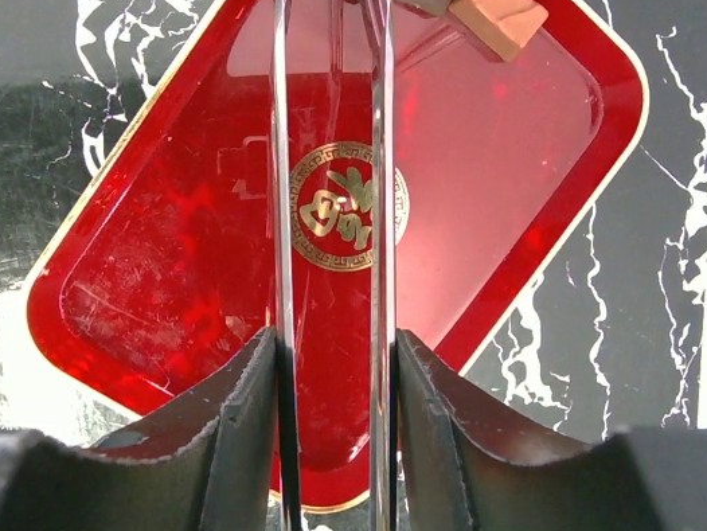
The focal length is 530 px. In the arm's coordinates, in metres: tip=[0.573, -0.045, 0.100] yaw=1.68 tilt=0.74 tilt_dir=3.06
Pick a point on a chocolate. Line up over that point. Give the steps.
Chocolate: at (492, 6)
Spot straight below the gripper: (306, 287)
Offset right in the picture ≈ 0.073 m
Offset up in the picture ≈ 0.113 m
Picture right, in the arm's axes = (cos(yaw), sin(yaw)) = (cos(1.68), sin(1.68)) = (-0.109, 0.994)
Picture up, in the arm's axes = (-sin(yaw), cos(yaw)) = (-0.994, -0.109)
Move = offset right * picture right + offset up * picture up = 0.073 * (-0.109, 0.994) + 0.113 * (-0.994, -0.109) = (-0.120, 0.060) m
Target = tip + move = (0.573, -0.045) + (-0.120, 0.060) = (0.453, 0.015) m
Distance to move = sqrt((-0.120)^2 + 0.060^2) = 0.134 m
Lined up before moving (within 0.02 m)? 0.134 >= 0.02, so no
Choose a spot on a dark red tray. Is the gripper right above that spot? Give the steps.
Dark red tray: at (152, 284)
Spot straight below the gripper: (306, 287)
Offset right in the picture ≈ -0.065 m
Offset up in the picture ≈ 0.004 m
Picture right, in the arm's axes = (cos(yaw), sin(yaw)) = (cos(1.68), sin(1.68)) = (-0.109, 0.994)
Picture up, in the arm's axes = (-sin(yaw), cos(yaw)) = (-0.994, -0.109)
Move = offset right * picture right + offset up * picture up = -0.065 * (-0.109, 0.994) + 0.004 * (-0.994, -0.109) = (0.003, -0.065) m
Target = tip + move = (0.573, -0.045) + (0.003, -0.065) = (0.576, -0.110) m
Distance to move = sqrt(0.003^2 + (-0.065)^2) = 0.065 m
Lined up (within 0.02 m)? 0.065 >= 0.02, so no
